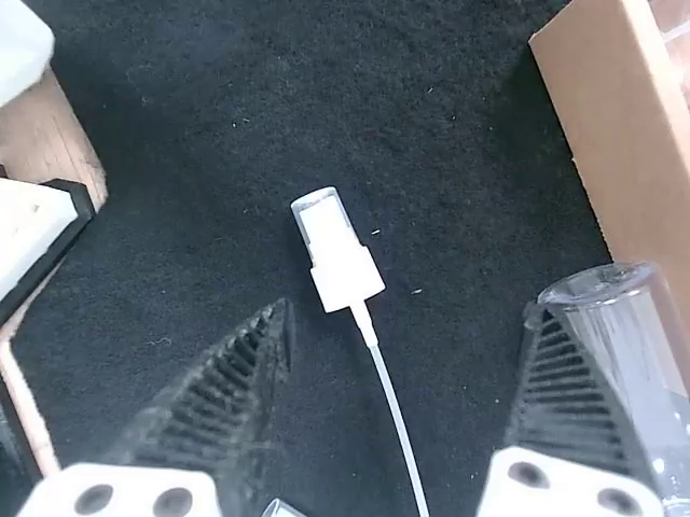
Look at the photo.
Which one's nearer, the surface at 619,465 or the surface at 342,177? surface at 619,465
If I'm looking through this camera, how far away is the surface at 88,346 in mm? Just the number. 177
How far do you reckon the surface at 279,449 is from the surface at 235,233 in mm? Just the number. 82
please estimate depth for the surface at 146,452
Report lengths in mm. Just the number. 84
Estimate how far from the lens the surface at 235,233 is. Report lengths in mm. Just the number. 181
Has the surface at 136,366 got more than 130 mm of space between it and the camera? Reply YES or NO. YES
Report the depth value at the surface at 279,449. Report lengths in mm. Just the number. 183
